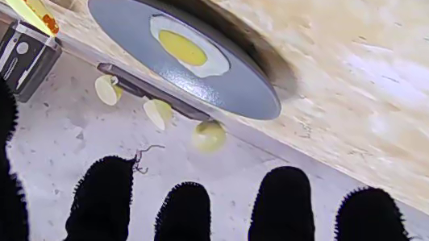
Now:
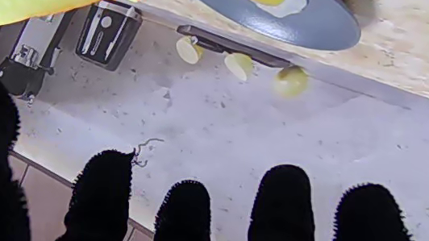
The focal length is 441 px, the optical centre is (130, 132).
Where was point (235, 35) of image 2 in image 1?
[156, 82]
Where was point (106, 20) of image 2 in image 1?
[23, 46]
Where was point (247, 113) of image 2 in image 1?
[162, 164]
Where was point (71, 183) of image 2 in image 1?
out of view
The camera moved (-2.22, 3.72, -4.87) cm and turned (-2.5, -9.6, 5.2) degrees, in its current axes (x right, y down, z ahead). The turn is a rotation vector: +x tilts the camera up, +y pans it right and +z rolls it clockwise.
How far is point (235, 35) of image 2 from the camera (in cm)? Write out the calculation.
In image 1: (156, 82)
Lens distortion: small
Without the rotation = (156, 82) rotated by (2.5, 9.6, -5.2) degrees = (226, 55)
Shift in y = 55 − 35 = 20 px
Pixels from centre = 55 − 132 = -77 px
Depth = (focal length × move down − pixels from centre × move ahead) ÷ shift = (441 × 3.72 − (-77) × (-4.87)) ÷ 20 = (1640.52 − 374.99) ÷ 20 = 1265.53 ÷ 20 = 63.3 cm
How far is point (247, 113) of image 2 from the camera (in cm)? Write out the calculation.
In image 1: (162, 164)
Lens distortion: small
Without the rotation = (162, 164) rotated by (2.5, 9.6, -5.2) degrees = (240, 139)
Shift in y = 139 − 113 = 26 px
Pixels from centre = 139 − 132 = 7 px
Depth = (focal length × move down − pixels from centre × move ahead) ÷ shift = (441 × 3.72 − 7 × (-4.87)) ÷ 26 = (1640.52 − (-34.09)) ÷ 26 = 1674.61 ÷ 26 = 64.4 cm
